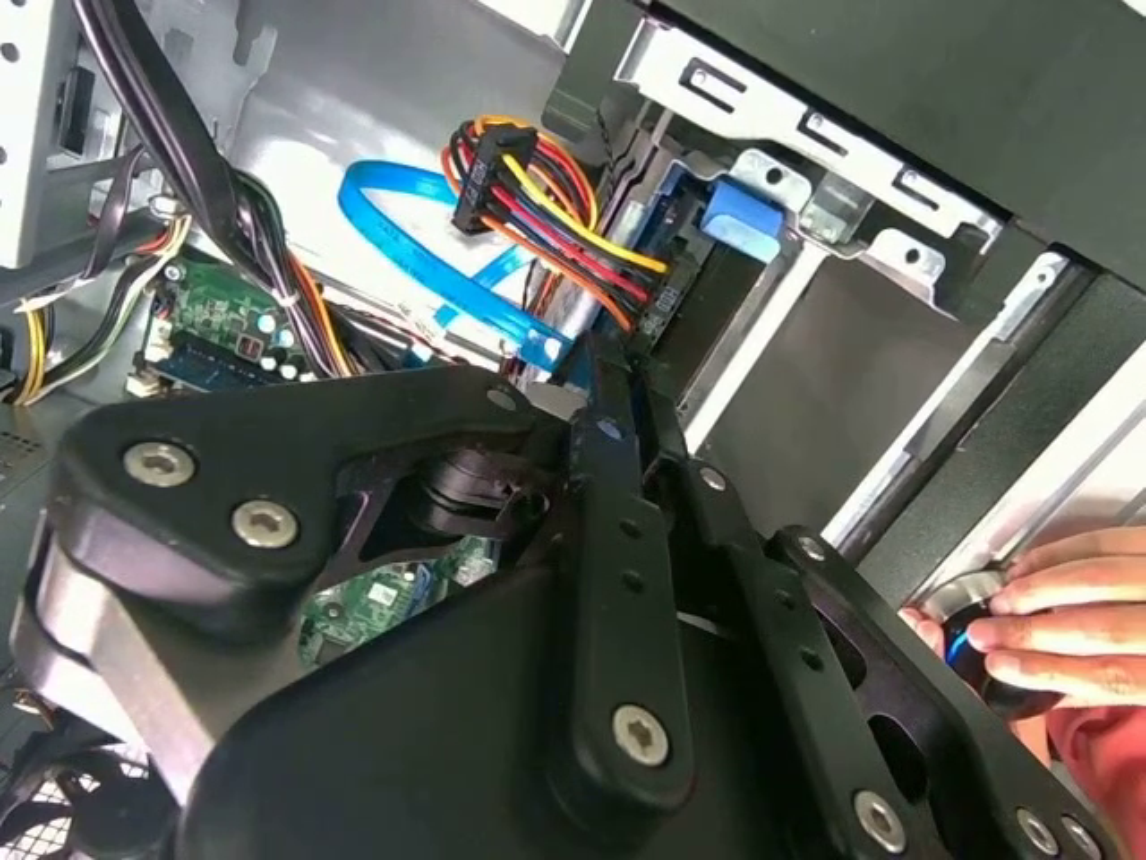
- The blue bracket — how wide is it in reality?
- about 1.7 cm
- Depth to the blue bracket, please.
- about 14.8 cm
